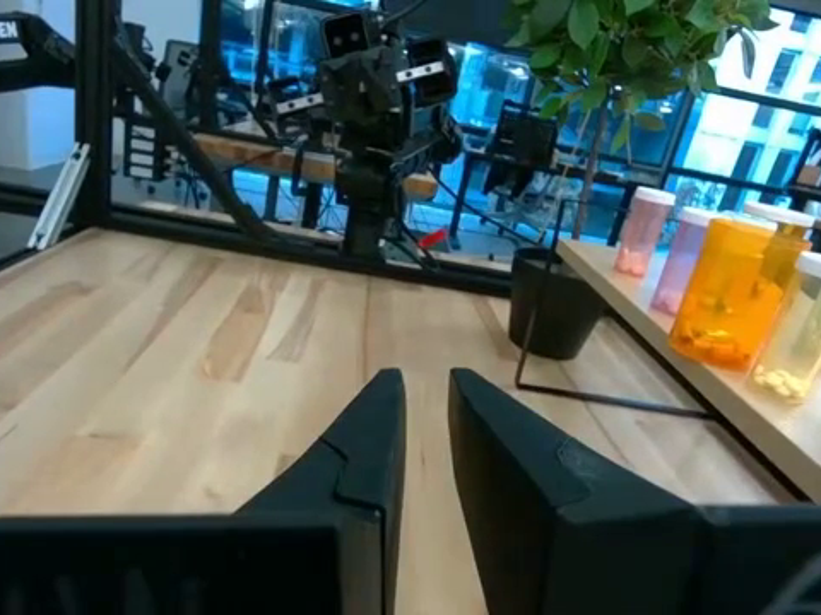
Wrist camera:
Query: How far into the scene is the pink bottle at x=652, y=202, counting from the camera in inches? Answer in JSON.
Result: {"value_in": 15.6}
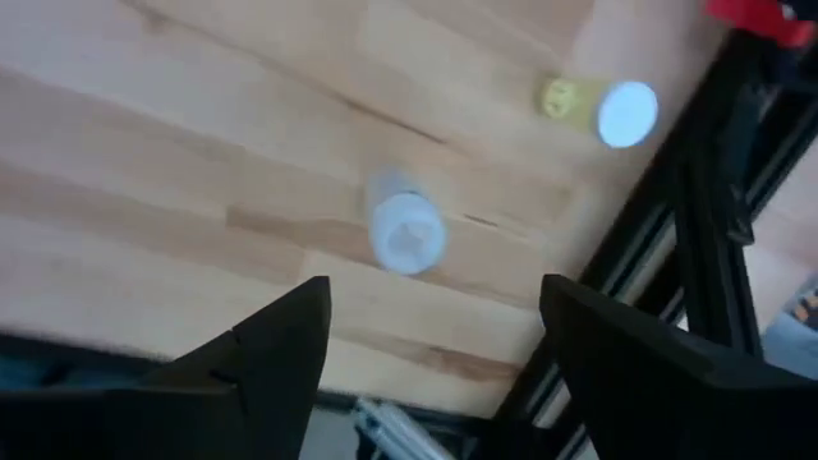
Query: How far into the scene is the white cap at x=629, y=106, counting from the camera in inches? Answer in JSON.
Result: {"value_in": 6.6}
